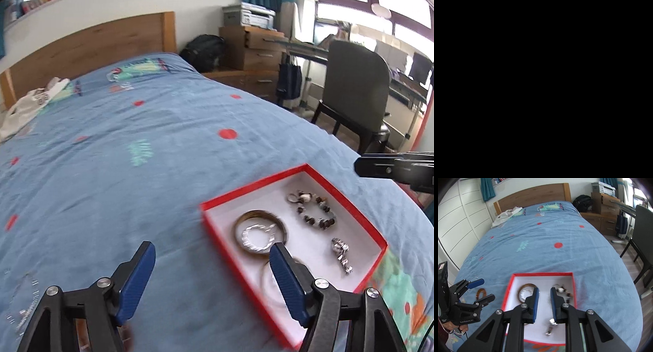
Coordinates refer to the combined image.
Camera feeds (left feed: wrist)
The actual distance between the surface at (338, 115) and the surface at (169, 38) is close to 139 centimeters.
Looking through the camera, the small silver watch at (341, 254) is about 21 centimeters away.
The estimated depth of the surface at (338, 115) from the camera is 90 centimeters.
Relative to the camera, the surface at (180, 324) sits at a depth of 15 centimeters.
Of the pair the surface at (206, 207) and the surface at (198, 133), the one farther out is the surface at (198, 133).
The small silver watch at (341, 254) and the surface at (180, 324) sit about 23 centimeters from each other.
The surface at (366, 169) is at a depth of 14 centimeters.
